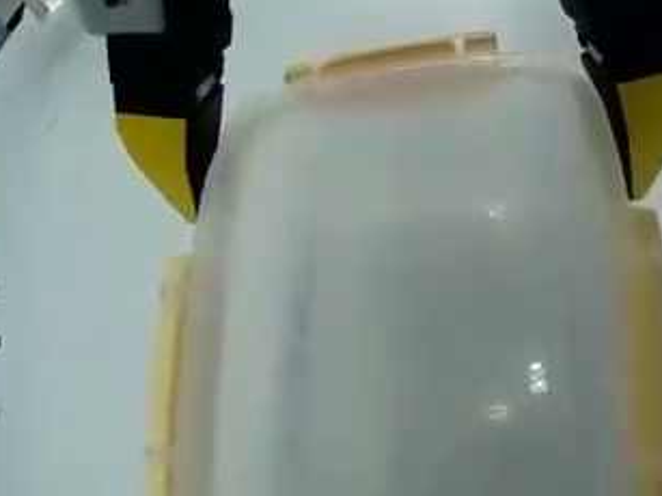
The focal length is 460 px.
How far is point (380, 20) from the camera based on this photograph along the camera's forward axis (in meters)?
0.25

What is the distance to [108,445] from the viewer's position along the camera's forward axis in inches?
7.80

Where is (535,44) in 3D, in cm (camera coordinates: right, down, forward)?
(9.6, -10.9, 20.0)

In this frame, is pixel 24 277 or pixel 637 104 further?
pixel 24 277

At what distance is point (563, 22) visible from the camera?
0.20 m

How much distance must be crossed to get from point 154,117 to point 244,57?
19.8cm

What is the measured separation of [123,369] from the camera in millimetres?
211

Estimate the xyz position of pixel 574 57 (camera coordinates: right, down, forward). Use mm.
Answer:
(112, -101, 189)

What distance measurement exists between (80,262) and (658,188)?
311 mm

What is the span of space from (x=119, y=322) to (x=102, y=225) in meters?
0.07

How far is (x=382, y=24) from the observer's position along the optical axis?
0.24 m

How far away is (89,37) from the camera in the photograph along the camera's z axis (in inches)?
17.63

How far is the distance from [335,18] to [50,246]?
0.24 metres

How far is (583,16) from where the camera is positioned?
0.07 meters

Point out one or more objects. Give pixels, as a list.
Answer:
- clear plastic food container (417, 391)
- end latch (391, 61)

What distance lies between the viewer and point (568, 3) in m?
0.08

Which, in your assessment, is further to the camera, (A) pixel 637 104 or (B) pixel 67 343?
(B) pixel 67 343
